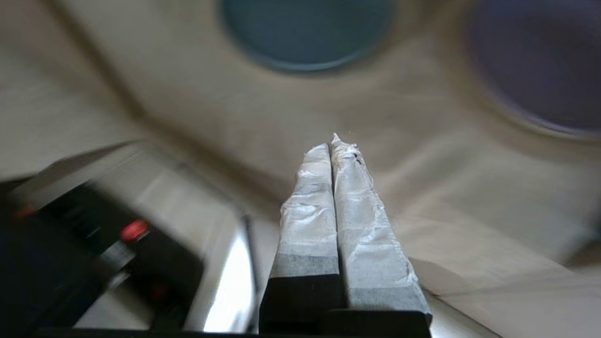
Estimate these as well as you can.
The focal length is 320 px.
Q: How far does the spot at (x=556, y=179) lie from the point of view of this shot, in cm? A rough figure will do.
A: 31 cm or so.
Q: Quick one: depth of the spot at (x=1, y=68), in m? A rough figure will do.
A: Roughly 0.95 m from the viewpoint.
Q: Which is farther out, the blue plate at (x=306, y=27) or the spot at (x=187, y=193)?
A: The more distant is the spot at (x=187, y=193).
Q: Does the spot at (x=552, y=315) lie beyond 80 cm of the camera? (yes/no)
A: no
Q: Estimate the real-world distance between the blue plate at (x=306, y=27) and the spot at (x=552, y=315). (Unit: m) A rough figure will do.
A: Just about 0.54 m.
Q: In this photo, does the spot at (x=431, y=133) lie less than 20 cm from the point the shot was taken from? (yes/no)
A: no
